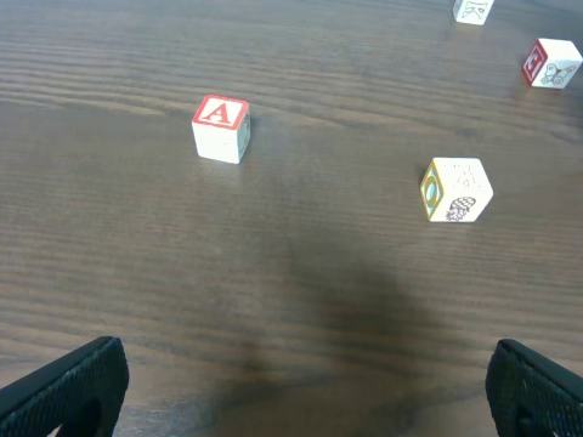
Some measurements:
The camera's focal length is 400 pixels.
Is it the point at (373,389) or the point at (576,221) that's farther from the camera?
point at (576,221)
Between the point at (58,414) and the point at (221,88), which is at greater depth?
point at (221,88)
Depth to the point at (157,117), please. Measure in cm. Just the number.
30
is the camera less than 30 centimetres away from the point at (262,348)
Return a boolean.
true
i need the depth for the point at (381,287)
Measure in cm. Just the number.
22
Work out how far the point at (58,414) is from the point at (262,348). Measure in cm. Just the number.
13
